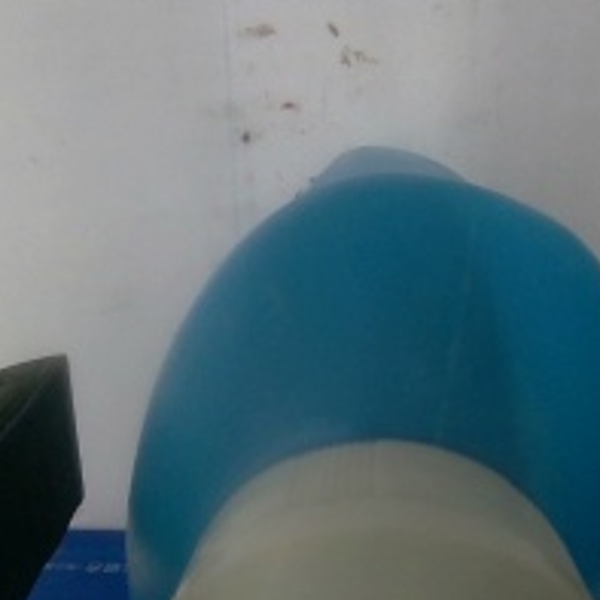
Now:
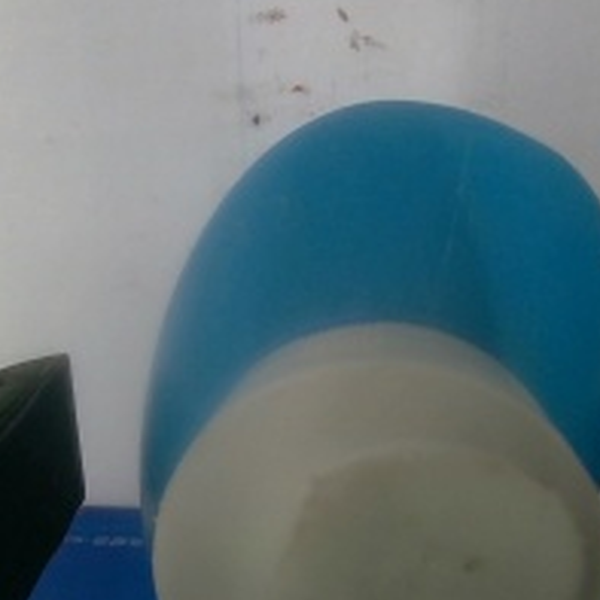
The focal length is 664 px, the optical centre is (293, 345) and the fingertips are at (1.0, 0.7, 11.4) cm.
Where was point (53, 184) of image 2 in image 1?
[39, 202]
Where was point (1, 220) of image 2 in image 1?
out of view
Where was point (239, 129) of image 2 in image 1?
[228, 147]
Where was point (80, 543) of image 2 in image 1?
[71, 570]
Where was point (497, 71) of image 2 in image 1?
[493, 87]
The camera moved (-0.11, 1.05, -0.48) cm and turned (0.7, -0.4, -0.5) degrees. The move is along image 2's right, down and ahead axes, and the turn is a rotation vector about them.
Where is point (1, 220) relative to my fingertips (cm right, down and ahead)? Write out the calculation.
In image 1: out of view, so can't triangulate
Estimated depth ~ 24.2 cm
Right of the camera = (x - centre x) * depth / focal length = (1 - 293) * 24.2 / 664 = -10.6 cm
Down from the camera = (y - centre y) * depth / focal length = (220 - 345) * 24.2 / 664 = -4.6 cm
From the fingertips = (right, down, depth) - fingertips = (-10.6, -4.6, 24.2) - (1.0, 0.7, 11.4) = (-11.6, -5.3, 12.8) cm
Between the fingers? no
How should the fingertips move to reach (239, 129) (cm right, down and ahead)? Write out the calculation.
In image 1: (228, 147)
Lens distortion: small
Corrected for the turn = (228, 147) rotated by (-0.7, 0.4, 0.5) degrees = (235, 155)
Disparity in y = 155 - 129 = 26 px
Pixels from centre = 155 - 345 = -190 px
Depth = (focal length * move down - pixels from centre * move ahead) / disparity = (664 * 1.05 - (-190) * (-0.48)) / 26 = (697.2 - 91.2) / 26 = 606 / 26 = 23.3 cm
Right of the camera = (x - centre x) * depth / focal length = (239 - 293) * 23.3 / 664 = -1.9 cm
Down from the camera = (y - centre y) * depth / focal length = (129 - 345) * 23.3 / 664 = -7.6 cm
From the fingertips = (right, down, depth) - fingertips = (-1.9, -7.6, 23.3) - (1.0, 0.7, 11.4) = (-2.9, -8.3, 11.9) cm
Between the fingers? no
